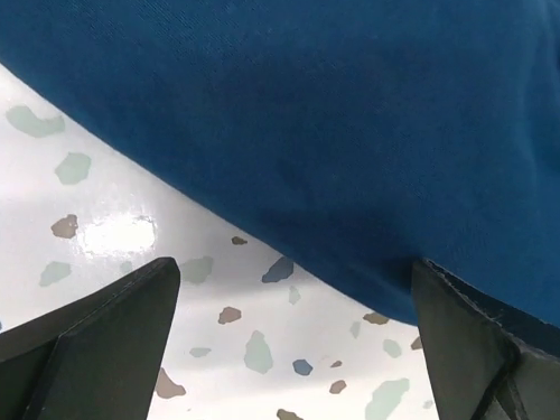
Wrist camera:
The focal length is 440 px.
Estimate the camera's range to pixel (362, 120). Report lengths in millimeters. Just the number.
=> 160
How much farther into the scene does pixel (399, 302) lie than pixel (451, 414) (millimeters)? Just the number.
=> 81
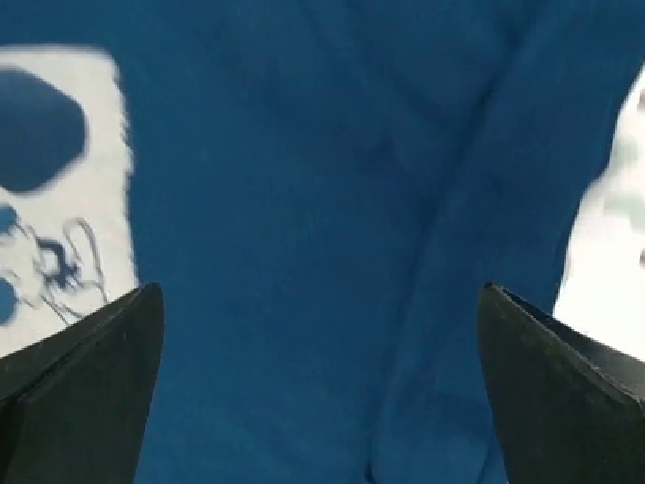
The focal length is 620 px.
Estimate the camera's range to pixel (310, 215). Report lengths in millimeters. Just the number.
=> 254
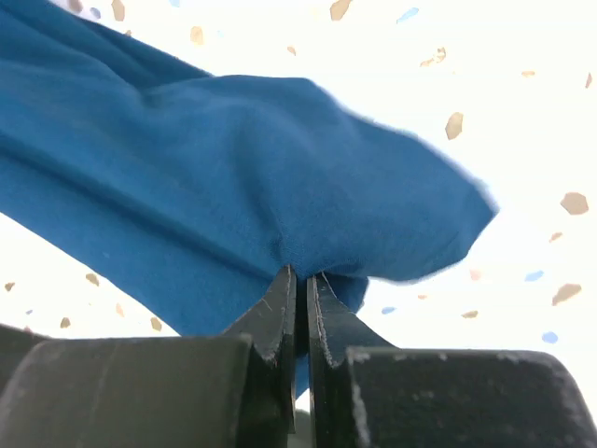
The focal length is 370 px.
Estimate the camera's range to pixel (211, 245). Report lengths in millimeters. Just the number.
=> 170
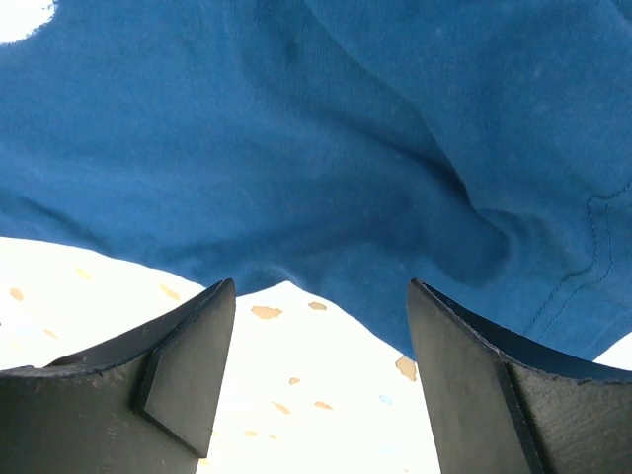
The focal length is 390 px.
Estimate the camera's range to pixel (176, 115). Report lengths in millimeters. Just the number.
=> 167
